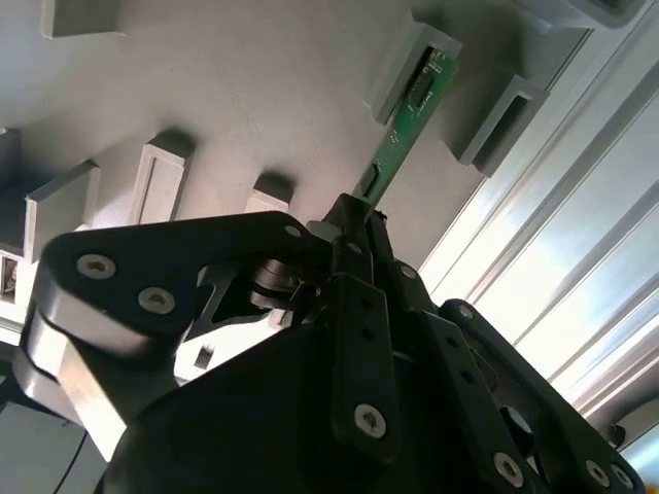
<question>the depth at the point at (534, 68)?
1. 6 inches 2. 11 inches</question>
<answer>1</answer>
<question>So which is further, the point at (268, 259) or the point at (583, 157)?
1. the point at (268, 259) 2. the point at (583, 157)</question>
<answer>2</answer>
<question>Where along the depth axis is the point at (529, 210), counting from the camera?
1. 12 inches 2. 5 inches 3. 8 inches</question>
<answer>3</answer>
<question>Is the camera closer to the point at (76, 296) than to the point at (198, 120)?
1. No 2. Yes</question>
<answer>2</answer>
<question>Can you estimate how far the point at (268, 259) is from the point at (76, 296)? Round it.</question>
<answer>2 inches</answer>
